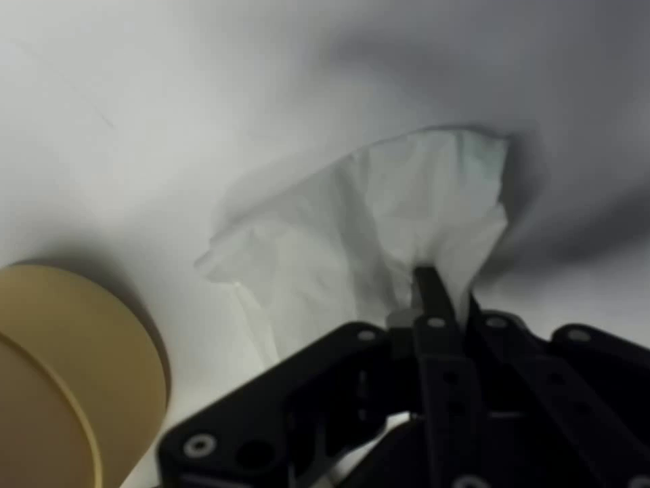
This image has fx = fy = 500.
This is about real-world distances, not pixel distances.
- point 521,239 to point 483,242 straight line: 0.019 meters.
- glossy white table (x, y): 76,156
- distance from camera to the white napkin located at 313,250: 0.172 meters.
- point 553,402 camera distance: 0.089 meters.
